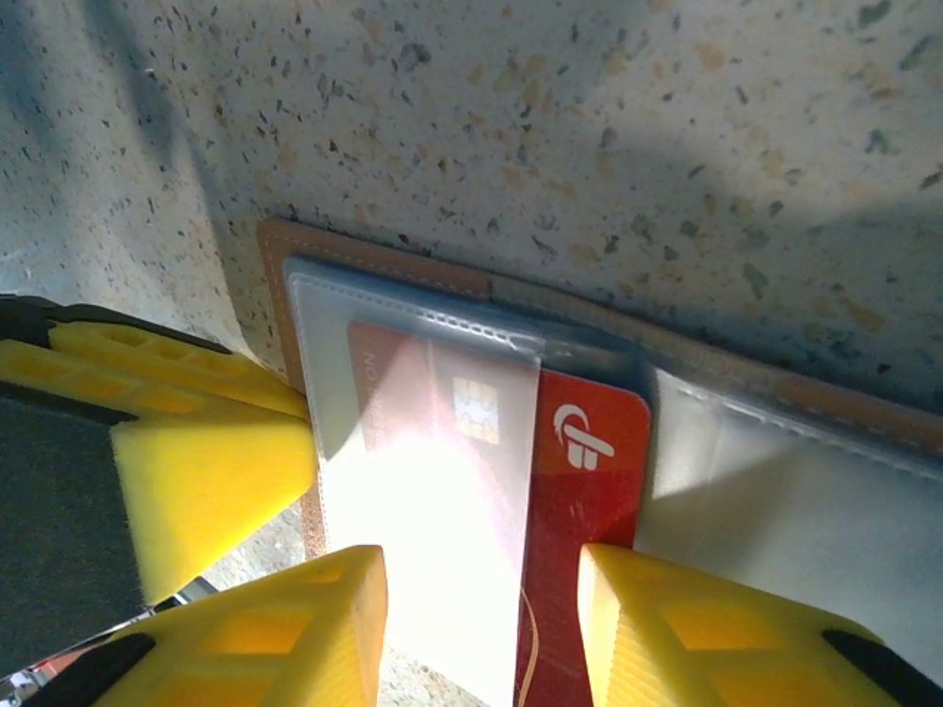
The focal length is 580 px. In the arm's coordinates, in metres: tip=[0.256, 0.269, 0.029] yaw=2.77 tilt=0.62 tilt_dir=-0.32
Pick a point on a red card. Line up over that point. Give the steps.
Red card: at (591, 445)
Going straight down, the gripper lands at: (524, 526)
Error right in the picture ≈ 0.011 m
Error up in the picture ≈ 0.021 m
Picture right, in the arm's axes = (cos(yaw), sin(yaw)) = (cos(2.77), sin(2.77)) = (-0.932, 0.363)
Picture up, in the arm's axes = (-sin(yaw), cos(yaw)) = (-0.363, -0.932)
Move = error right · picture right + error up · picture up = 0.011 · (-0.932, 0.363) + 0.021 · (-0.363, -0.932) = (-0.018, -0.016) m
New position = tip + move = (0.256, 0.269) + (-0.018, -0.016) = (0.238, 0.253) m
Distance to move = √((-0.018)² + (-0.016)²) = 0.024 m
Already lined up (within 0.02 m)? 0.024 ≥ 0.02, so no
